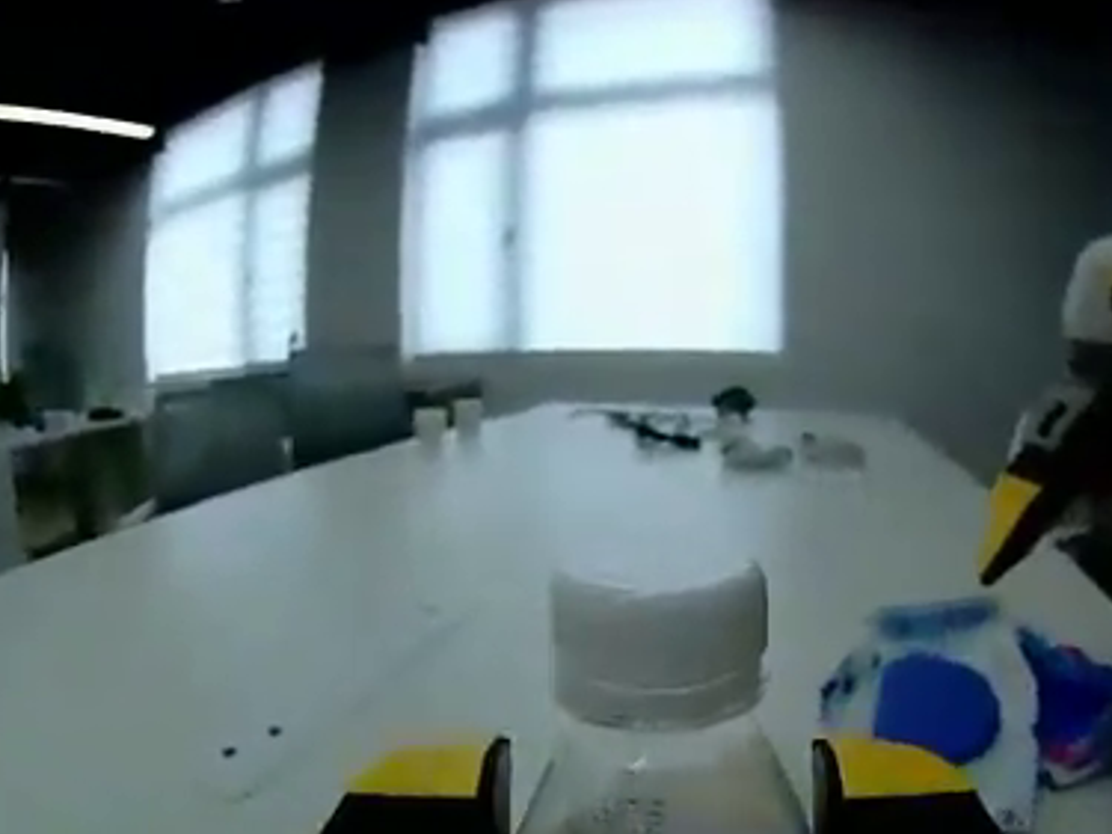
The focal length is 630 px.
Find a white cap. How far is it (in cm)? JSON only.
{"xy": [656, 654], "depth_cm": 8.2}
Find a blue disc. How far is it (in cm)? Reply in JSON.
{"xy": [941, 707], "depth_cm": 30.6}
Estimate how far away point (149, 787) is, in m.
0.230
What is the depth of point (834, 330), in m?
2.335
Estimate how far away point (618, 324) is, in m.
2.584
